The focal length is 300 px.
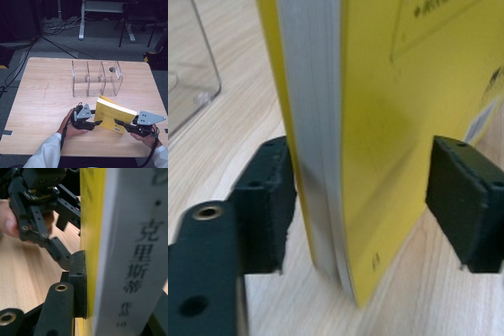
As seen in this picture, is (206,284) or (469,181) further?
(469,181)

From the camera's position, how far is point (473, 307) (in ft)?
0.455

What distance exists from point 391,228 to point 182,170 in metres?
0.149

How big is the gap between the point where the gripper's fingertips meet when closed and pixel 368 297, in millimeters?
69

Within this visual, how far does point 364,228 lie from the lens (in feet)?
0.368

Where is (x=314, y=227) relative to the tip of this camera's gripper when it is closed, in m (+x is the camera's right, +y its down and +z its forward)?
(-0.020, 0.021, 0.007)

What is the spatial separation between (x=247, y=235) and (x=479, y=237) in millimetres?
59

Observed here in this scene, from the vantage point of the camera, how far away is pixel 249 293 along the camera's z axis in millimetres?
148

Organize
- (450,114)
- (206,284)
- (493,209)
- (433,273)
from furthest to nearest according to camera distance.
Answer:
(433,273) > (450,114) > (493,209) > (206,284)

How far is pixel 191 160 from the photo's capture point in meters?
0.213

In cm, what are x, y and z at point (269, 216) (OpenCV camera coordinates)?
(-1.6, 1.2, 7.5)

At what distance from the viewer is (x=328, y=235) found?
0.114m

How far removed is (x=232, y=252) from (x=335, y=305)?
0.327 ft

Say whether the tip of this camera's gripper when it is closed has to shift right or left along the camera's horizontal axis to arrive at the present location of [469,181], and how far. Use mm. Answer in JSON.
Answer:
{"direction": "right", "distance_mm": 22}

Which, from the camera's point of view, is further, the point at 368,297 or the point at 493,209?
the point at 368,297

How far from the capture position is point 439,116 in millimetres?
121

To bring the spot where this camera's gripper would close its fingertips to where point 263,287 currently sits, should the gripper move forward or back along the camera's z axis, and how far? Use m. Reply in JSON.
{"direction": "forward", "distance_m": 0.039}

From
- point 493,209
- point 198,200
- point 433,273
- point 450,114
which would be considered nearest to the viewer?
point 493,209

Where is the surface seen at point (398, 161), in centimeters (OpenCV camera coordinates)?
(2.1, -0.2, 10.2)

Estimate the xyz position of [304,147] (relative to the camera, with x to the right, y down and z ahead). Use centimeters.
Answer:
(-0.9, -0.6, 8.4)

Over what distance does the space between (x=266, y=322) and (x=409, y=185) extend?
90 mm

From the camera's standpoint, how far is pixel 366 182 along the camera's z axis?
9.7cm

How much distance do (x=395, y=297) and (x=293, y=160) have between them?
0.093 m

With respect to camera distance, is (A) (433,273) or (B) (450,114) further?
(A) (433,273)

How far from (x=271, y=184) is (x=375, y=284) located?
3.84 inches

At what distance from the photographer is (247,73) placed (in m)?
0.291

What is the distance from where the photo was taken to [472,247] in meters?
0.077
